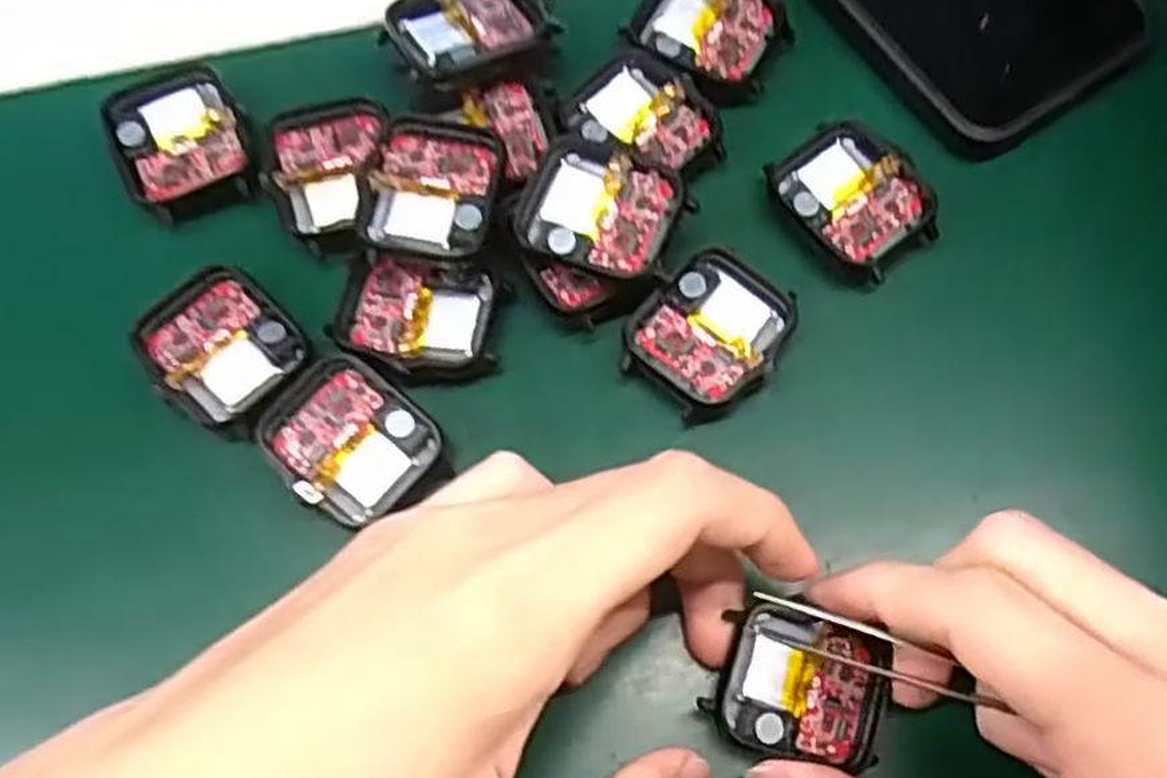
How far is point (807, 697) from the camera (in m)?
0.230
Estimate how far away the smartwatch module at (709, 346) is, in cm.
26.4
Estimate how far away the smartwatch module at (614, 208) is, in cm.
26.4
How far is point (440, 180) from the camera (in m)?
0.260
